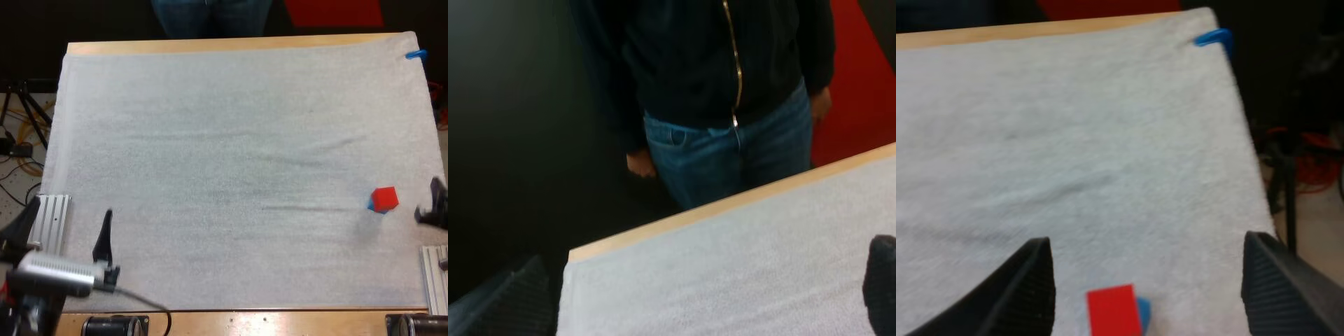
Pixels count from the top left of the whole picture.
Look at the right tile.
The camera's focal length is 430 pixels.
Looking at this photo, what's the depth of pixel [1043, 163] (inches)? Just the number.
19.9
How far apart are the red cube seen at [1113, 311] and the blue cube seen at [1143, 309] in real space, point to point (inches)? Just the number.
1.7
ok so pixel [1134, 64] and the red cube seen at [1113, 311], which one is further away from the camera in this shot
pixel [1134, 64]
Any idea how far pixel [1278, 204] is from pixel [1028, 54] (inches)? Just the number.
27.7
How much distance separates the camera from pixel [961, 35] (inches)? Just the number.
25.3
